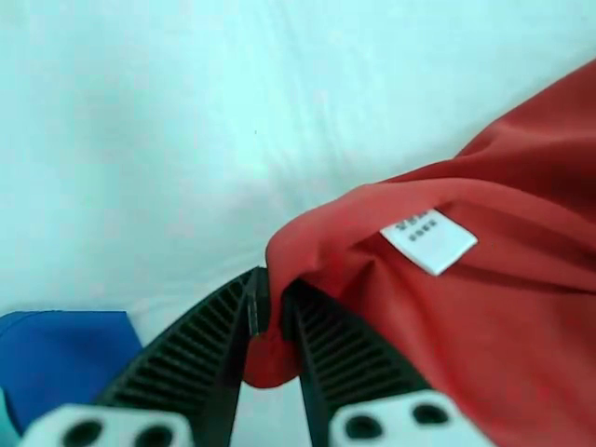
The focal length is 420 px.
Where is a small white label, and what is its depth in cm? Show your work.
Location: (427, 241)
Endpoints: (411, 259), (445, 215)
Span in pixels = sqrt((445 - 411)**2 + (259 - 215)**2) = 56 px
Actual span ~ 1.8 cm
Depth = focal length * actual span / span in pixels = 420 * 1.8 / 56 = 13.5 cm
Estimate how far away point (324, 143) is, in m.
0.157
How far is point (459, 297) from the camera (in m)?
0.141
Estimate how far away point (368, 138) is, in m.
0.152
